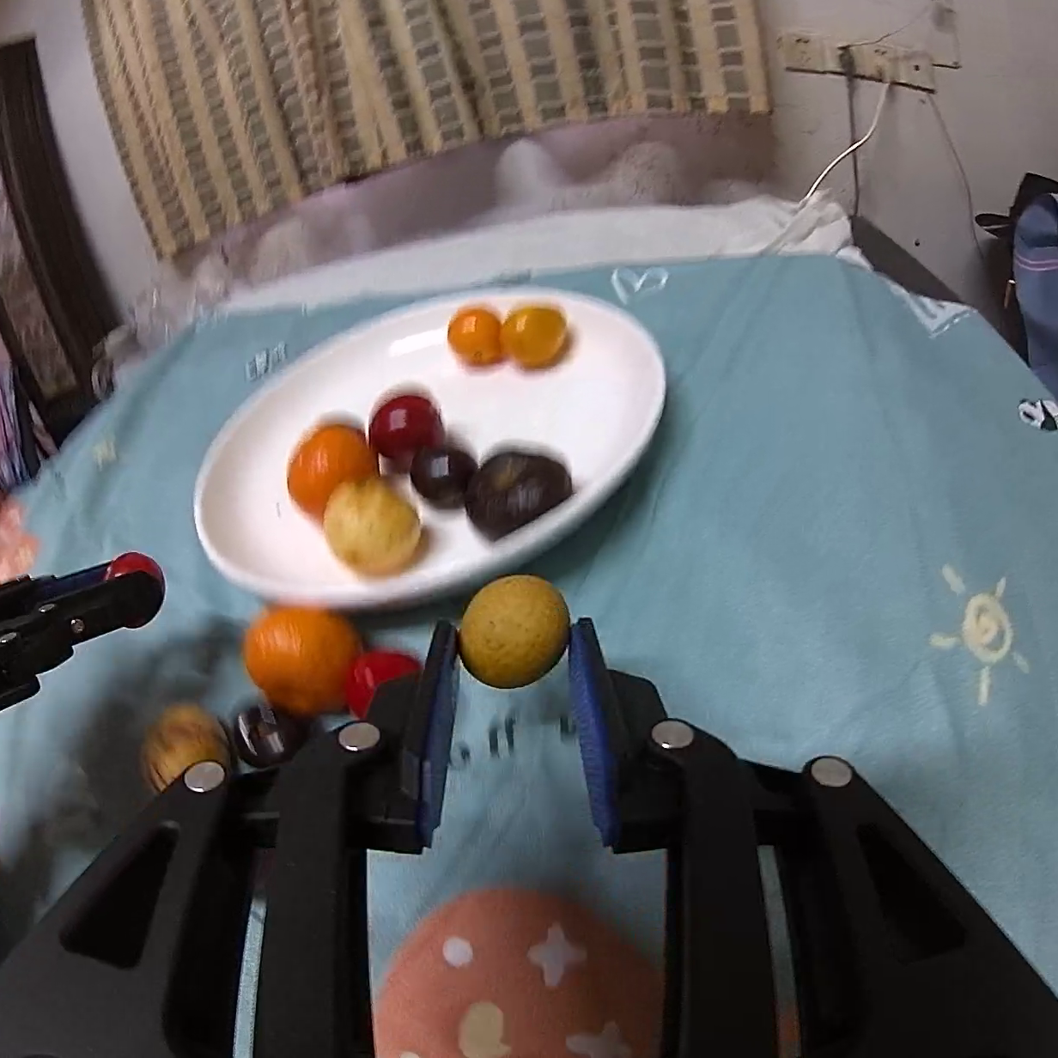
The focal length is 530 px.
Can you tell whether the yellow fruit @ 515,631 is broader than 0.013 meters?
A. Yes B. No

A

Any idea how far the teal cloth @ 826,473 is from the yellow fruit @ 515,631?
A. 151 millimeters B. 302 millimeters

A

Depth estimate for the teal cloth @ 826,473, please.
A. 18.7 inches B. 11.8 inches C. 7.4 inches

C

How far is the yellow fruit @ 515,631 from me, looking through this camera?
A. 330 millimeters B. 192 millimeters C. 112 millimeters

C

